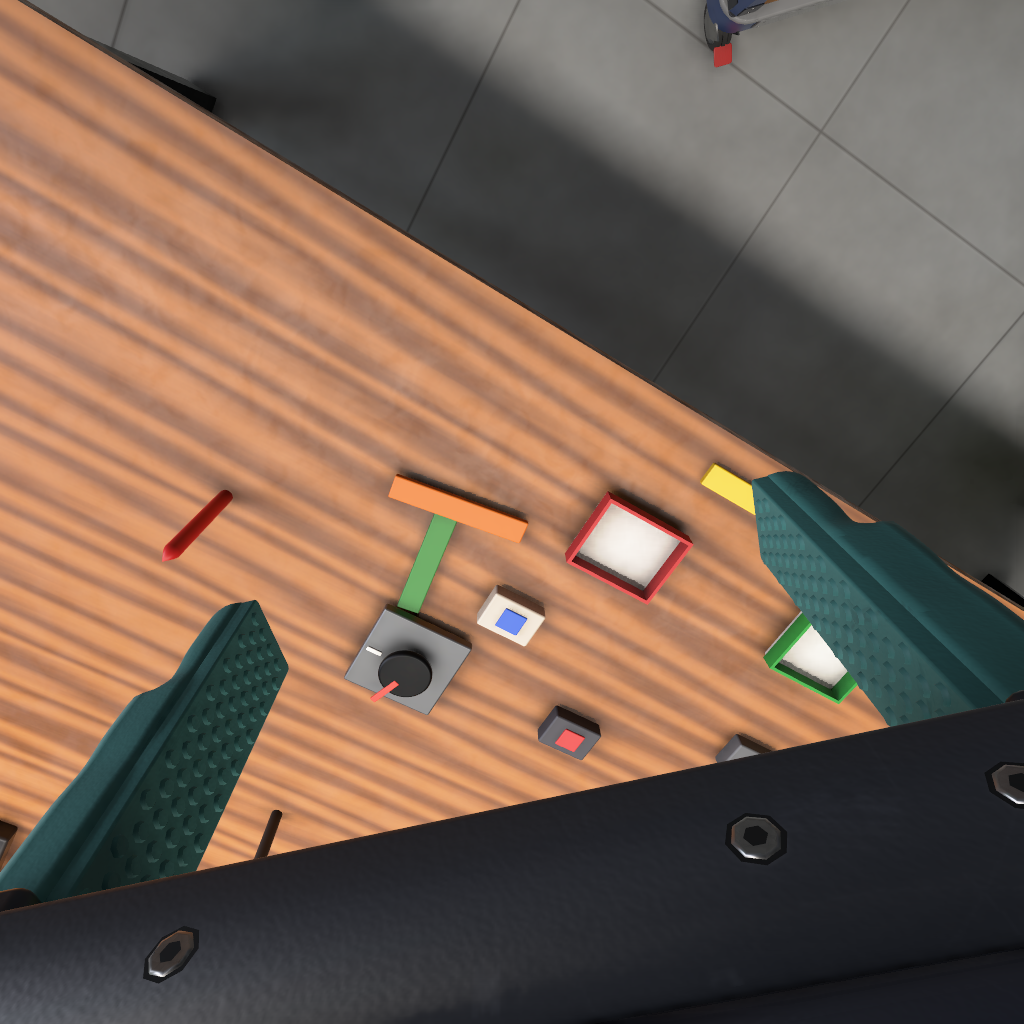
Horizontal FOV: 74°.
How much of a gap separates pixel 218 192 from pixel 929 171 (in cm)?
134.4

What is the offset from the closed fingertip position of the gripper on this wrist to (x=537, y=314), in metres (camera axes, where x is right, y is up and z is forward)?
(0.028, 0.224, 0.564)

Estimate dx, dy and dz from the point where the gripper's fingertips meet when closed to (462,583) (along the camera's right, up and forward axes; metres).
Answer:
(-0.059, -0.072, 0.674)

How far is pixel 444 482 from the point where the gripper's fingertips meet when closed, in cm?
62.7

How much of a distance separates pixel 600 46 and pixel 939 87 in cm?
64.5

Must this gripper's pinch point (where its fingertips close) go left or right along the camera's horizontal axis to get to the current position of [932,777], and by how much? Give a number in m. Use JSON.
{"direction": "right", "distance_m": 0.035}

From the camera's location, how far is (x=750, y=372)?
4.868 ft

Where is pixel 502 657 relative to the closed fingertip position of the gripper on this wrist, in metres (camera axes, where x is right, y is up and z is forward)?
(-0.011, -0.172, 0.719)

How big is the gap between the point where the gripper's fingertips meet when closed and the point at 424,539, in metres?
0.648

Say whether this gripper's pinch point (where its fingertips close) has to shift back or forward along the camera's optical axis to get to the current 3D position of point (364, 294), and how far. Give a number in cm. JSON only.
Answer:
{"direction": "forward", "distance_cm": 53.7}

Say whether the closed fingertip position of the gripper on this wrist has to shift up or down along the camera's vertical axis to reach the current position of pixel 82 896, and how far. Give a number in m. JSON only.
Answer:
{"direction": "down", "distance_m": 0.023}

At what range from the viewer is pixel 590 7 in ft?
3.985

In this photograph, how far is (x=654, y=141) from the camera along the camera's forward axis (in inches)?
51.23

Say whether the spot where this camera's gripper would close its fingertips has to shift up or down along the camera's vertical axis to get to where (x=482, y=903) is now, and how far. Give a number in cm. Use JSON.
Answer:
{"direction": "down", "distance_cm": 1.7}

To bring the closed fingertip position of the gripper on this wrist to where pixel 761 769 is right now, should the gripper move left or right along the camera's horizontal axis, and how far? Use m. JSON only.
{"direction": "right", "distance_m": 0.023}

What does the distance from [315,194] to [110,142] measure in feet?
0.624

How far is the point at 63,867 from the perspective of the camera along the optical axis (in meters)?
0.090

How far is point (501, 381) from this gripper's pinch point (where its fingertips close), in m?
0.596

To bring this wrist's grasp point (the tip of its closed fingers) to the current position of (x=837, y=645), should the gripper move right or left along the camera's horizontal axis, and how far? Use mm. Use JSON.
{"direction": "right", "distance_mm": 56}

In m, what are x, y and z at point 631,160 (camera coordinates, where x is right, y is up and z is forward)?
(0.232, 0.681, 1.314)
